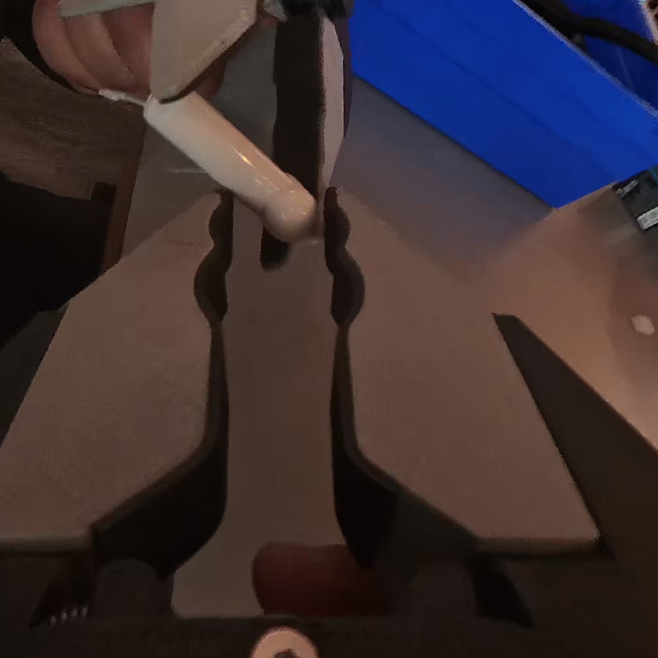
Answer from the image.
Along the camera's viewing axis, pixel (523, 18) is 32.9 cm out.
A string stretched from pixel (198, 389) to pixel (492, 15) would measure 33.0 cm.
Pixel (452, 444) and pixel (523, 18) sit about 32.8 cm from each other.
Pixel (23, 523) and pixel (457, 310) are 6.6 cm apart.
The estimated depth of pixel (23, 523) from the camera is 6.5 cm.
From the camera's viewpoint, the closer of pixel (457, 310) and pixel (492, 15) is pixel (457, 310).
